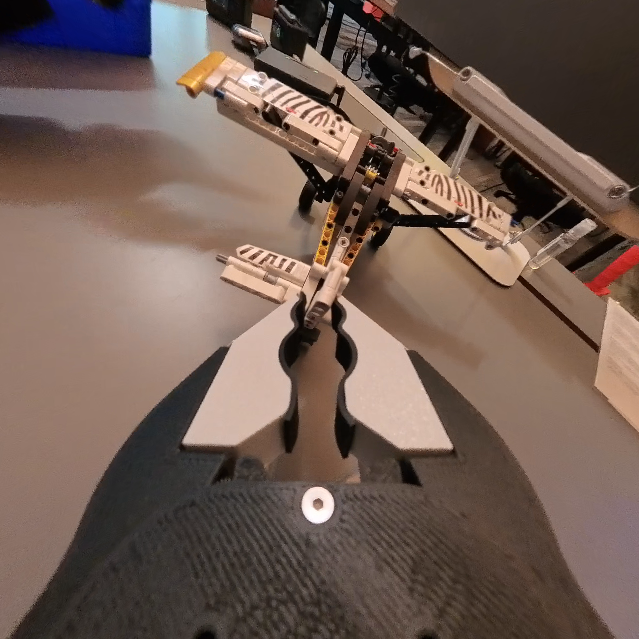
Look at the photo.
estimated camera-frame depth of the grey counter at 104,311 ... 169 millimeters
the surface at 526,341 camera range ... 318 millimeters
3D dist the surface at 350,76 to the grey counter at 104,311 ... 3312 millimeters
